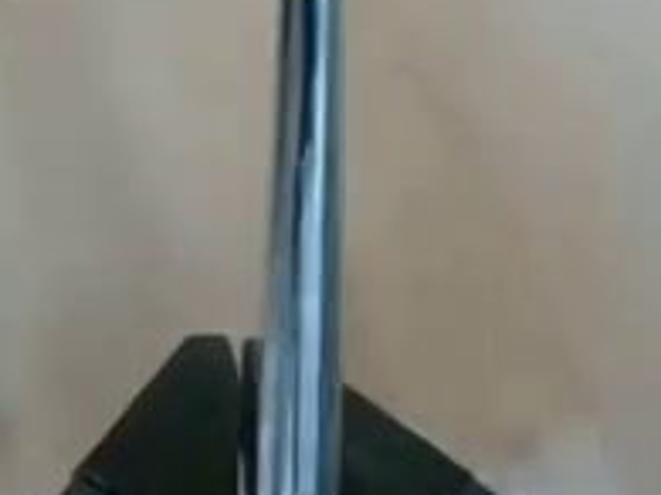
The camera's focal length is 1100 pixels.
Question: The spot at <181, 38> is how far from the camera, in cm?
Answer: approx. 21.3 cm

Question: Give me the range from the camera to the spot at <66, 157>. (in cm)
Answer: approx. 20.6 cm

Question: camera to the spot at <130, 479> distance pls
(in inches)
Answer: approx. 2.9 in

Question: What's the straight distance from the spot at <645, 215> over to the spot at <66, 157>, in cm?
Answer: approx. 10.3 cm

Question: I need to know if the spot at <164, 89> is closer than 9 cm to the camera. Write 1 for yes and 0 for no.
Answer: 0

